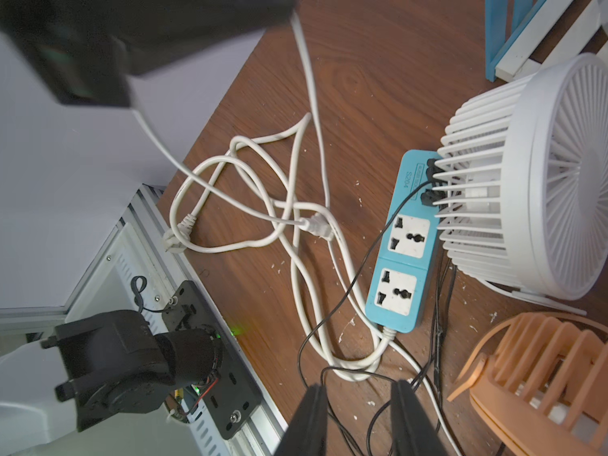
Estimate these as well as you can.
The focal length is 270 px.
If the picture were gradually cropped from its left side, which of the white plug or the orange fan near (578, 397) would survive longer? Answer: The orange fan.
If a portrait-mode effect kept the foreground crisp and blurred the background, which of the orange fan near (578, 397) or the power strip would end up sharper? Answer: The orange fan.
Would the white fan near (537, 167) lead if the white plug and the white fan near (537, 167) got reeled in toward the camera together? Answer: Yes.
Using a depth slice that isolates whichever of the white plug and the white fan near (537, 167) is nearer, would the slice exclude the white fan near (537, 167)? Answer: No.
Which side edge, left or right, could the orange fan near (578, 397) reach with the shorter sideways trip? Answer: Right.
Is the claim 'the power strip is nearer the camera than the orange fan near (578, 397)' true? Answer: No.
